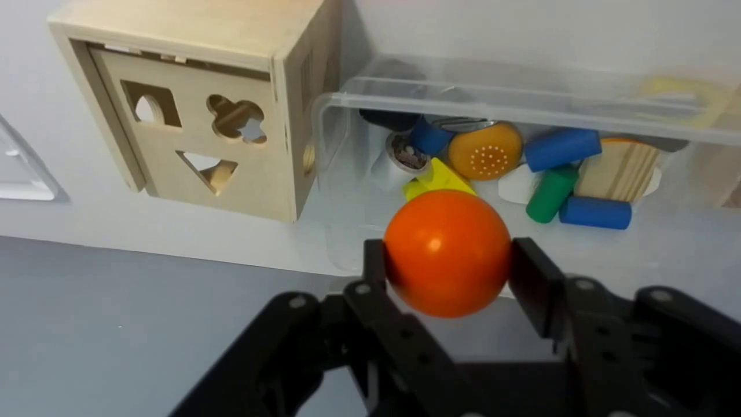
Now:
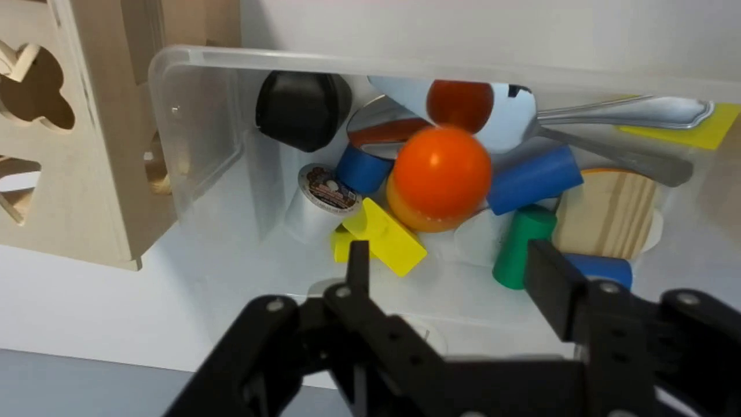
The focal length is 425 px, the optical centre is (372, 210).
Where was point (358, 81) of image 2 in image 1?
[433, 72]
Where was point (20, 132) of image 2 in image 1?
[228, 146]
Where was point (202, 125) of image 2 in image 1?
[333, 128]
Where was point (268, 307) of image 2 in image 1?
on the gripper
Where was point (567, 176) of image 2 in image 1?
[590, 148]
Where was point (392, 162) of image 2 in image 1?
[454, 133]
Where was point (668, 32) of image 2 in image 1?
[683, 43]
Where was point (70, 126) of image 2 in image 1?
[262, 142]
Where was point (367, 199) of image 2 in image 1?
[434, 158]
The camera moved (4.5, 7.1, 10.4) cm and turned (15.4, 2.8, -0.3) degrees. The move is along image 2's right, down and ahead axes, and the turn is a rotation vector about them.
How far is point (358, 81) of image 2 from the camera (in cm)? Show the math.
Match in image 1: (433, 72)
Lens distortion: small
Corrected for the turn = (433, 72) rotated by (-15.4, -2.8, 0.3) degrees = (410, 191)
Disparity in y = 191 - 81 = 110 px
Pixels from centre = 191 - 210 = -19 px
Depth = (focal length * move down - pixels from centre * move ahead) / disparity = (425 * 7.1 - (-19) * 10.4) / 110 = (3017.5 - (-197.6)) / 110 = 3215.1 / 110 = 29.2 cm
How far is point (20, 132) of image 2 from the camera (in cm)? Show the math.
Match in image 1: (228, 146)
Lens distortion: small
Corrected for the turn = (228, 146) rotated by (-15.4, -2.8, 0.3) degrees = (205, 260)
Disparity in x = 205 - 20 = 185 px
Pixels from centre = 205 - 372 = -167 px
Depth = (focal length * move right - pixels from centre * move ahead) / disparity = (425 * 4.5 - (-167) * 10.4) / 185 = (1912.5 - (-1736.8)) / 185 = 3649.3 / 185 = 19.7 cm
